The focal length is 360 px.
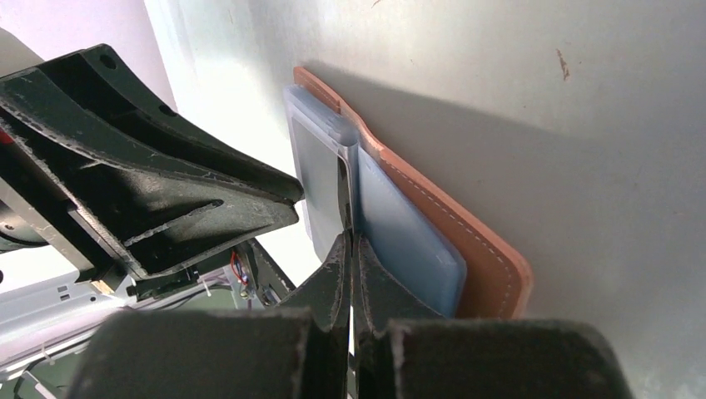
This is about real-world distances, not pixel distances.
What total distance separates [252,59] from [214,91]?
0.148 m

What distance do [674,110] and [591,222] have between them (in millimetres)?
29

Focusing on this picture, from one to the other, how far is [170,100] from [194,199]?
647 mm

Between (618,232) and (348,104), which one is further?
(348,104)

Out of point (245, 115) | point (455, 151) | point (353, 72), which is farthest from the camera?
point (245, 115)

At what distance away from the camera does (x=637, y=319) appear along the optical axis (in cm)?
8.2

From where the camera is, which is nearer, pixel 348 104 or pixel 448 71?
pixel 448 71

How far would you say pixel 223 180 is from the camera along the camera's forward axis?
0.162 metres

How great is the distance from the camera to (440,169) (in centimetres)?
12.2

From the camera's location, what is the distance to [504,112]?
0.095 metres

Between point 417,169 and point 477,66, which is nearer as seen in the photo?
point 477,66

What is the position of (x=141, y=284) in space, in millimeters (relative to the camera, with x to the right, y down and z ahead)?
(-267, 106, 444)

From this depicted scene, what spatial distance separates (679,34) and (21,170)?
21.5 cm

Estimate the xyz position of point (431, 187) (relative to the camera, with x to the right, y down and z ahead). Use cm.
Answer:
(2.5, -0.4, 12.0)

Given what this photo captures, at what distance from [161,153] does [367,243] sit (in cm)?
10.1

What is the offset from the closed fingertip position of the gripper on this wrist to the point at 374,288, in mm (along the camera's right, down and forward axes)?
(6, 5, -61)

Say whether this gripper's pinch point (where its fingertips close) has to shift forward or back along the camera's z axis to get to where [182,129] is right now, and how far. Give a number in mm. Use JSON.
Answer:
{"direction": "forward", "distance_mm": 26}

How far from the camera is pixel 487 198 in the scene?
0.109m

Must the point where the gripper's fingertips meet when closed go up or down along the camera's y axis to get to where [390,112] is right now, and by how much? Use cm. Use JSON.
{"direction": "up", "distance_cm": 5.0}

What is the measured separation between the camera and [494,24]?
3.52 inches

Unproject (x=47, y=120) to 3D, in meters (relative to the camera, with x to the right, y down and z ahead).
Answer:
(-0.116, -0.030, 0.133)

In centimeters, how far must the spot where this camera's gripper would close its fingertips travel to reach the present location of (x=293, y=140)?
7.1

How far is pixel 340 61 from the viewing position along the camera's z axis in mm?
154

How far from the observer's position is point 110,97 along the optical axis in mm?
163

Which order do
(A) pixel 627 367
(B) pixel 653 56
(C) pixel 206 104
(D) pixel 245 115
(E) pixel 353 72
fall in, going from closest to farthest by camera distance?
1. (B) pixel 653 56
2. (A) pixel 627 367
3. (E) pixel 353 72
4. (D) pixel 245 115
5. (C) pixel 206 104

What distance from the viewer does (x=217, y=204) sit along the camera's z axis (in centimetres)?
16.7

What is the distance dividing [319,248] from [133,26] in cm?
66.4
